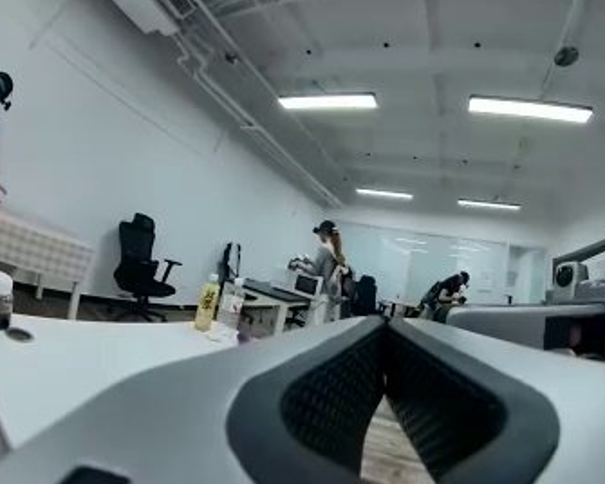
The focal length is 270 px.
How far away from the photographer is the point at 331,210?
639.8cm

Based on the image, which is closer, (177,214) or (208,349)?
(208,349)

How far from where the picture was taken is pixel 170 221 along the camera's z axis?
11.639ft

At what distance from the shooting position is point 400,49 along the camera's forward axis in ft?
8.368

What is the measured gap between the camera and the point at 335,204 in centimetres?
625.3

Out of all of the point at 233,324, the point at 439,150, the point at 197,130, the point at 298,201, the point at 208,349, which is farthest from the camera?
the point at 298,201

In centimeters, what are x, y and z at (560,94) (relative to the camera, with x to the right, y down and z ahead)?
(308.7, -174.4, 202.1)

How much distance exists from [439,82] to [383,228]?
357.0 centimetres

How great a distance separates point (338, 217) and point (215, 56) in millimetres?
4227

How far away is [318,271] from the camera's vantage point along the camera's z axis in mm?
2939

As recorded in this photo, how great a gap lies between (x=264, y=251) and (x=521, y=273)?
5315 millimetres

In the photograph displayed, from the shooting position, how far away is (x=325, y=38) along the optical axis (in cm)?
273.1

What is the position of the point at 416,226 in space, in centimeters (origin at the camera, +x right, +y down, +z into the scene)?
(244.5, -28.8, 557.5)

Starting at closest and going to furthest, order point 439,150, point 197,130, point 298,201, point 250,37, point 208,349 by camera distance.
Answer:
point 208,349, point 250,37, point 197,130, point 439,150, point 298,201

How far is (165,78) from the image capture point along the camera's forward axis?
2958 millimetres

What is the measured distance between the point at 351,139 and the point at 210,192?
2.890 meters

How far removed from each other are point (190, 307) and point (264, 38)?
148.53 inches

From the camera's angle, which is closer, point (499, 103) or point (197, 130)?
point (499, 103)

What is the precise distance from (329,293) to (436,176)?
4.023 m

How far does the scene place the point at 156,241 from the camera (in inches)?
134.82

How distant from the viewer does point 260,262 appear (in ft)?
16.945

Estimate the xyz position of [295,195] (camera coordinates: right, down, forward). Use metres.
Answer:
(-0.170, -0.960, 5.787)

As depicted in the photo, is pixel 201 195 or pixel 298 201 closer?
pixel 201 195
